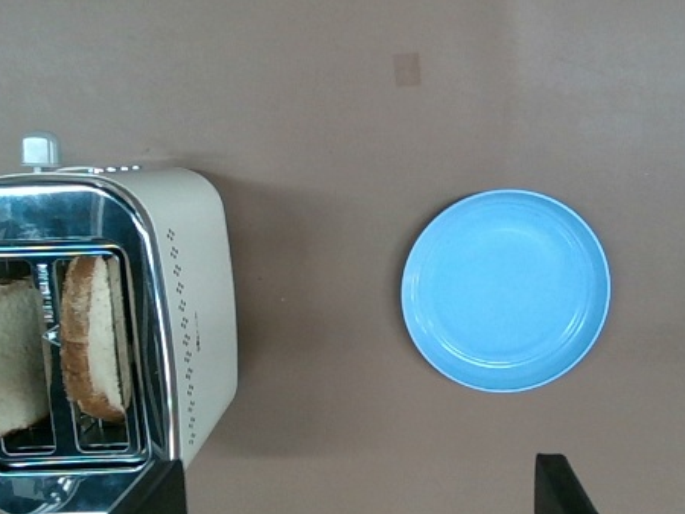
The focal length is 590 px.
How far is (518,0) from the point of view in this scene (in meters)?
0.52

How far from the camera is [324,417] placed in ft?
1.99

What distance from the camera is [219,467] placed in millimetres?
628

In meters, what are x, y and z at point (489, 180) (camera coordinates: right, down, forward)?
(0.140, -0.073, 0.549)

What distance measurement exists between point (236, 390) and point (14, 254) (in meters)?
0.26

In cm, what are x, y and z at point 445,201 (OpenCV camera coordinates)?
(9.9, -5.3, 55.7)

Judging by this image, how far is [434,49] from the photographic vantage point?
1.746 feet

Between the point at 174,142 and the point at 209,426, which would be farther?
the point at 174,142

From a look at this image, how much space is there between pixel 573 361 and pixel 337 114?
327 mm

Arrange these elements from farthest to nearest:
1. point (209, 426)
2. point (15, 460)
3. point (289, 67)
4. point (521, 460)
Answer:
point (521, 460), point (289, 67), point (209, 426), point (15, 460)

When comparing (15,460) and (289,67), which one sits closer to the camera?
(15,460)

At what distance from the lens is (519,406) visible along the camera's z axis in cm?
58.8

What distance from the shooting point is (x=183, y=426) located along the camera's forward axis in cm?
44.5

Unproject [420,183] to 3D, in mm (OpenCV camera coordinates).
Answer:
(75, -70, 556)

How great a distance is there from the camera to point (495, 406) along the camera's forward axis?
59.0 cm

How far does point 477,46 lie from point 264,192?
0.791 ft

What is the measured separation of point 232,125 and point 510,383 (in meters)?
0.36

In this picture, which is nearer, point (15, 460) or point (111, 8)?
point (15, 460)

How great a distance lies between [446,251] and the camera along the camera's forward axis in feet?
1.83

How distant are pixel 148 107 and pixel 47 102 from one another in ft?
0.31

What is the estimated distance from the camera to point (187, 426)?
45.6 cm

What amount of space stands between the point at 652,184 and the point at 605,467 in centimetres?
29.6

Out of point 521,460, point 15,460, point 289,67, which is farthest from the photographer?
point 521,460
